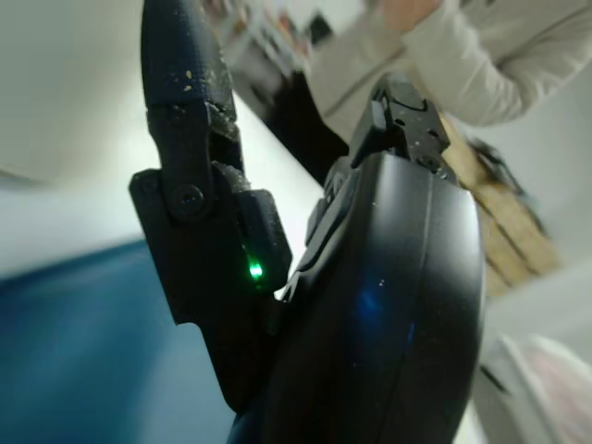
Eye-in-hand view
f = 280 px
The spot at column 30, row 285 has a depth from the camera of 13 centimeters.
Of the spot at column 128, row 370 and the spot at column 524, row 309, the lower depth value goes to the spot at column 128, row 370.
By my estimate, the spot at column 565, row 232 is 285 centimeters from the camera.
The camera's distance to the spot at column 91, row 253 is greater than its distance to the spot at column 270, row 275 by 9 centimeters.
Along the camera's viewing axis, the spot at column 27, row 127 is 13 centimeters out.
The actual distance between the spot at column 30, row 285 and the spot at column 91, row 253 is close to 3 centimeters.
